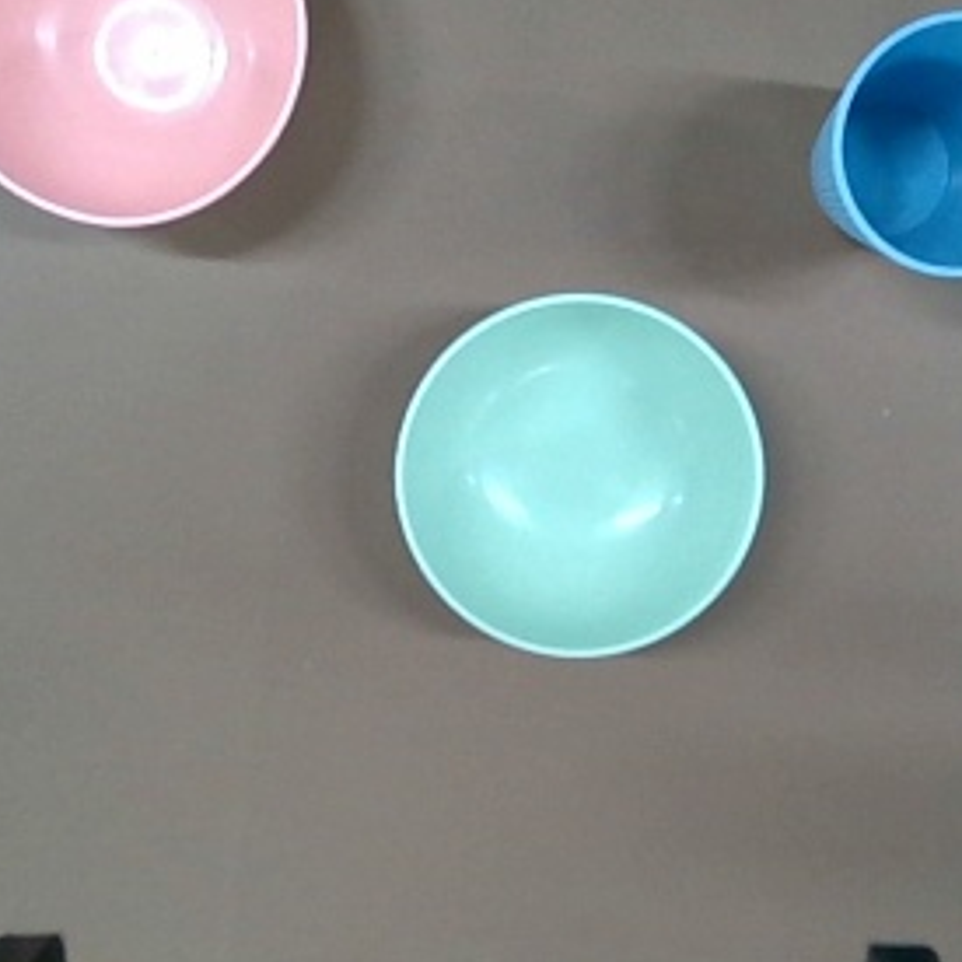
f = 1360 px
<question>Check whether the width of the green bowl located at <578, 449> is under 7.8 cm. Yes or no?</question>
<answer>no</answer>
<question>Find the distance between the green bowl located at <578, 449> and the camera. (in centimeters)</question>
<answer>around 54.5 cm</answer>
